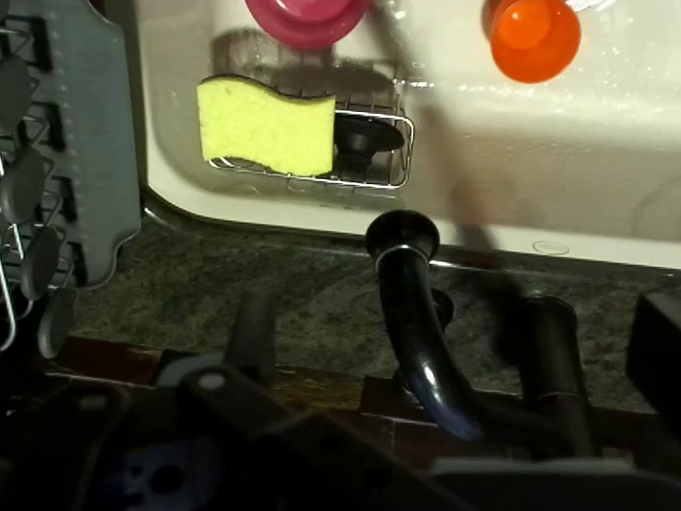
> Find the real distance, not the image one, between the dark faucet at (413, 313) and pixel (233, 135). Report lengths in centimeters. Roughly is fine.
approximately 34 cm
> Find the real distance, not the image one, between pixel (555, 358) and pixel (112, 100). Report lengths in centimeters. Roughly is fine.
approximately 38 cm
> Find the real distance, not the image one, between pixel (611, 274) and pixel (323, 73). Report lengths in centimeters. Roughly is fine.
approximately 34 cm
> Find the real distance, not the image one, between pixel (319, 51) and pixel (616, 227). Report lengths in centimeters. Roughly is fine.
approximately 33 cm
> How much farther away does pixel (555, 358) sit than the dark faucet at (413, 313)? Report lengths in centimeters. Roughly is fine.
approximately 23 cm
